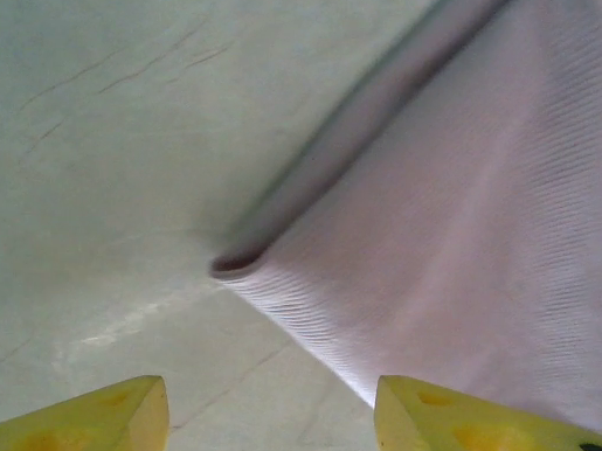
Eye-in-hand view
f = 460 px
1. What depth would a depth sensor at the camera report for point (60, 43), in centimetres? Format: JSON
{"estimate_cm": 8.4}
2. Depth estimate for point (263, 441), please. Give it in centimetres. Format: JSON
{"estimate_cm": 15.3}
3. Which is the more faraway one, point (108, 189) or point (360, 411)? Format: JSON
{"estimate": "point (360, 411)"}
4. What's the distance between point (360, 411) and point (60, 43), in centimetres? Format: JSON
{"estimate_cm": 15.1}
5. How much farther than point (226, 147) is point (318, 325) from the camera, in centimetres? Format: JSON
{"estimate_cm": 2.4}
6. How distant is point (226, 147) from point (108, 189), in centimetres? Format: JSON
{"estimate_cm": 2.8}
